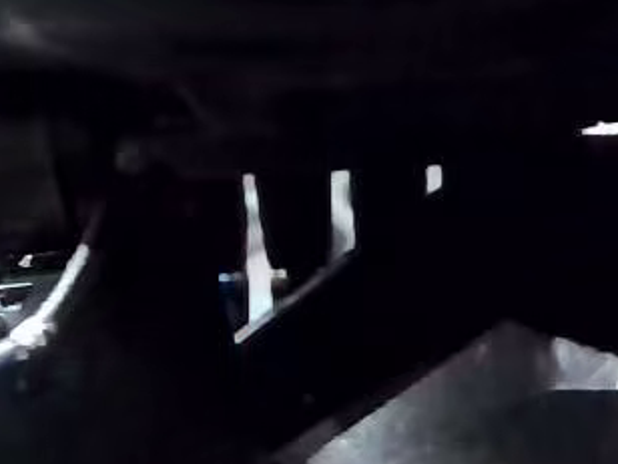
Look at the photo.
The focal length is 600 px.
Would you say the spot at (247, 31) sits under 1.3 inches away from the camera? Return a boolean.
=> false
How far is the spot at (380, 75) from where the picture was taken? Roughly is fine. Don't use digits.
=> two inches
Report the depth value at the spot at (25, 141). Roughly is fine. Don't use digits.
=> two inches
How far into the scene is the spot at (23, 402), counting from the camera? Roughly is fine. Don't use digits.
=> two inches
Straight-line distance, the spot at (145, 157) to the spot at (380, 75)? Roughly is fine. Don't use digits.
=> one inch
